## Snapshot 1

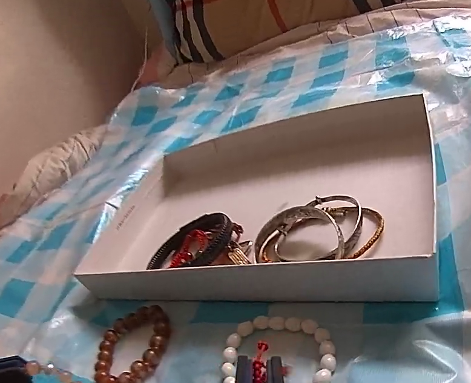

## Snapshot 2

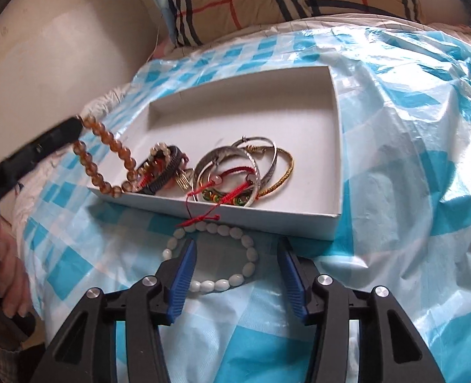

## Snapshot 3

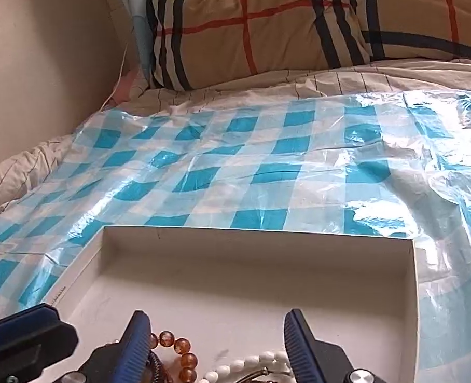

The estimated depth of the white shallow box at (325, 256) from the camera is 9 in.
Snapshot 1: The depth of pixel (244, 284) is 9 in.
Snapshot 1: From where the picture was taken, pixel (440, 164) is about 10 in away.
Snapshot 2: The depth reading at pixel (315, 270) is 3 in.
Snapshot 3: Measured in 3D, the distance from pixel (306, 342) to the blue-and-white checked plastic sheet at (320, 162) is 13 in.
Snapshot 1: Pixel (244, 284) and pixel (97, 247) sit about 7 in from each other.
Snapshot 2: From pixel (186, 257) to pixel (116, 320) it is 2 in.
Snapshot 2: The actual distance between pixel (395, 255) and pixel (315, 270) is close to 2 in.
